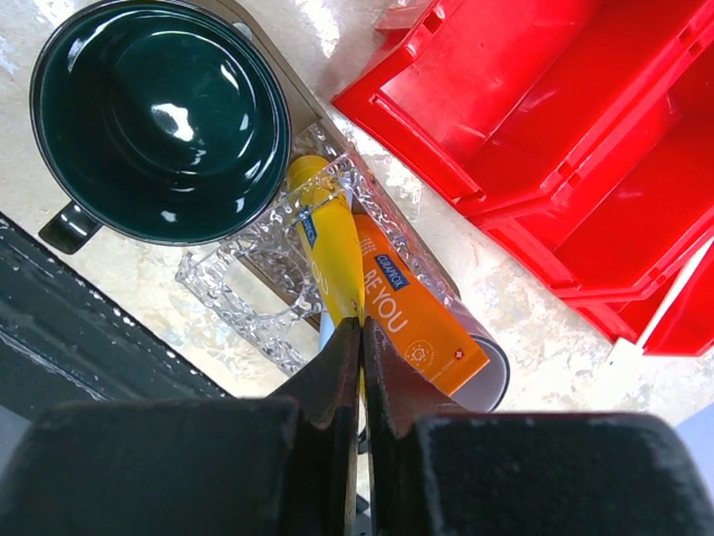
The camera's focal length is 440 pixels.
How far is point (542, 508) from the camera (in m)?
0.029
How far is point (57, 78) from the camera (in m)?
0.148
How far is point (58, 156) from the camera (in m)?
0.156
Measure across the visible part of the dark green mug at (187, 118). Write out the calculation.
Physical size: about 8.7 cm
Opposite edges: (33, 131), (287, 111)
Apparent size = sqrt((287 - 33)^2 + (131 - 111)^2) = 255 px
